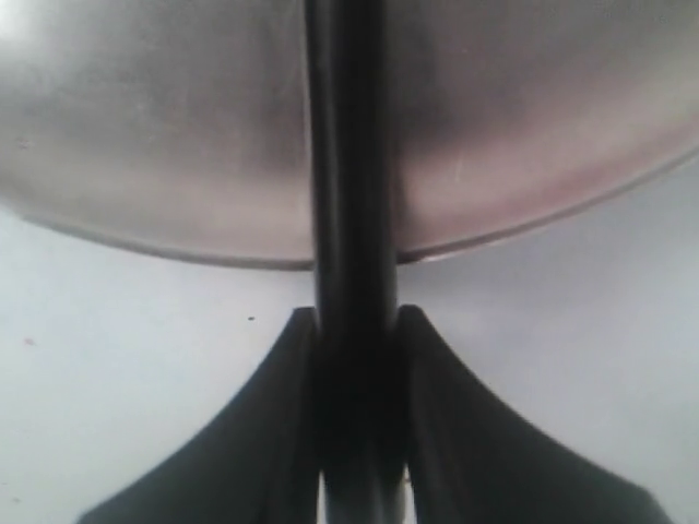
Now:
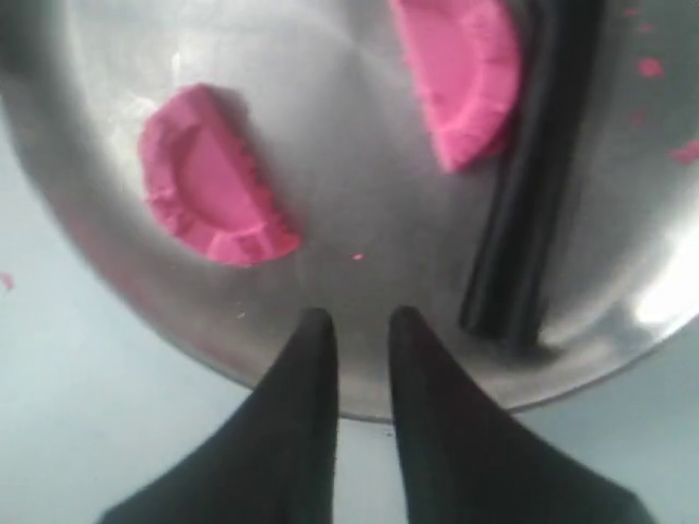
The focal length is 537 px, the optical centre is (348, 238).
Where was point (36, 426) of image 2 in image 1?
out of view
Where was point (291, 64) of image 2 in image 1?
out of view
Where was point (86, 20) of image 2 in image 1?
out of view
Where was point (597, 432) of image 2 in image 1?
[541, 260]
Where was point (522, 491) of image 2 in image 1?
on the gripper
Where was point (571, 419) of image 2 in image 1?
[506, 246]
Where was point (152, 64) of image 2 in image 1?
out of view
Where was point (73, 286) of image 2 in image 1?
out of view
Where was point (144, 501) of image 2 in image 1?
on the gripper
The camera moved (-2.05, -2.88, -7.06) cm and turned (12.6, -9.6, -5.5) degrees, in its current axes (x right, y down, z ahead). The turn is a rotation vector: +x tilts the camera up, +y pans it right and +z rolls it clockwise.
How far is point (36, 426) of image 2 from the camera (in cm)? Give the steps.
Match in image 1: out of view, so can't triangulate
Depth by eye ≈ 24.6 cm
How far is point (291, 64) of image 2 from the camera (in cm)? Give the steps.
Match in image 1: out of view, so can't triangulate
Depth by eye ≈ 17.7 cm
